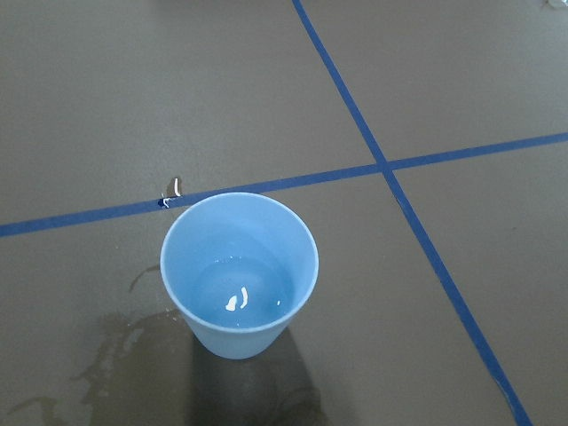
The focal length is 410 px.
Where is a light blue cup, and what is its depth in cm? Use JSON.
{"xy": [240, 256], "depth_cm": 26.6}
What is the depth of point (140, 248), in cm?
28.9
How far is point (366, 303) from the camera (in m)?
0.286
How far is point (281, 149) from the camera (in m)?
0.357
